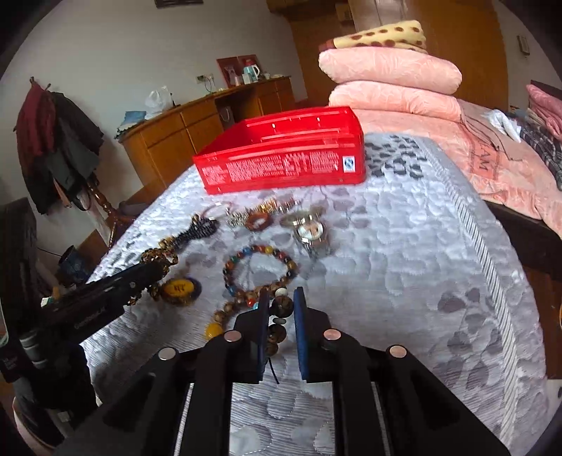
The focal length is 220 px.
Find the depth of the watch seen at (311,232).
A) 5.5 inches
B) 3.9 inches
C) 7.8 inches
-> C
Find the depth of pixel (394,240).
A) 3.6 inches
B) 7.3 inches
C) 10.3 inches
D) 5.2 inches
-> B
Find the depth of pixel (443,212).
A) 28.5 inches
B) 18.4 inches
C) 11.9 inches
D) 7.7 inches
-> D
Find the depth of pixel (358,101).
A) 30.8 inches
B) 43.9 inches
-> A
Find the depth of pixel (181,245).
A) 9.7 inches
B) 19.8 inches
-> A
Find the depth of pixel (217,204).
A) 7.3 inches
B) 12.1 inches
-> B
